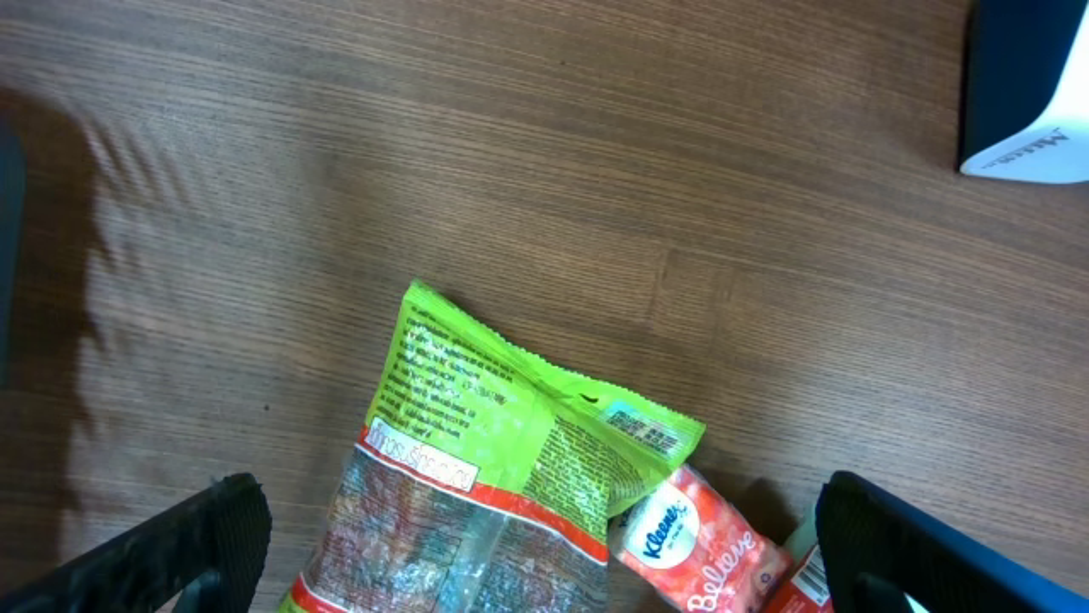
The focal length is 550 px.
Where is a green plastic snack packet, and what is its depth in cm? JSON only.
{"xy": [513, 450], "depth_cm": 22.2}
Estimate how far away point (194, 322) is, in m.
0.24
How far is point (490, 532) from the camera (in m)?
0.23
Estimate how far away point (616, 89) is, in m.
0.27
